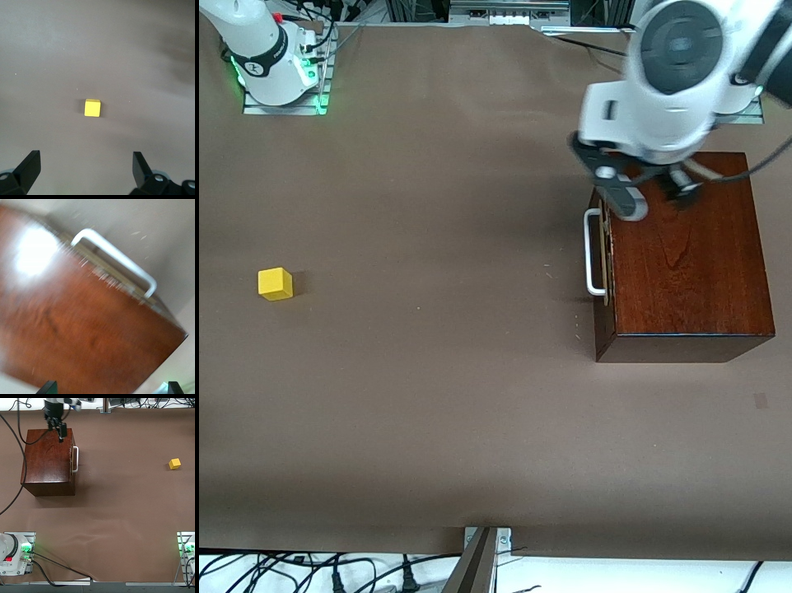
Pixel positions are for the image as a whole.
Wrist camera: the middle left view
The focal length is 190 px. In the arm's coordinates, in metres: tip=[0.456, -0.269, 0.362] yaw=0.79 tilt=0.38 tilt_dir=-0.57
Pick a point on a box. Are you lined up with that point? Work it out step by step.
Box: at (65, 325)
Where the gripper would land: (110, 312)
Error right in the image ≈ -0.074 m
Error up in the image ≈ -0.018 m
Image right, in the arm's axes = (cos(yaw), sin(yaw)) = (cos(0.79), sin(0.79)) = (0.704, 0.710)
Image up, in the arm's axes = (-sin(yaw), cos(yaw)) = (-0.710, 0.704)
Move = error right × image right + error up × image up = -0.074 × (0.704, 0.710) + (-0.018) × (-0.710, 0.704) = (-0.039, -0.065) m
Target = tip + move = (0.456, -0.269) + (-0.039, -0.065) = (0.417, -0.334) m
Length of the move = √((-0.039)² + (-0.065)²) = 0.076 m
Lined up (within 0.02 m)? 0.076 ≥ 0.02, so no
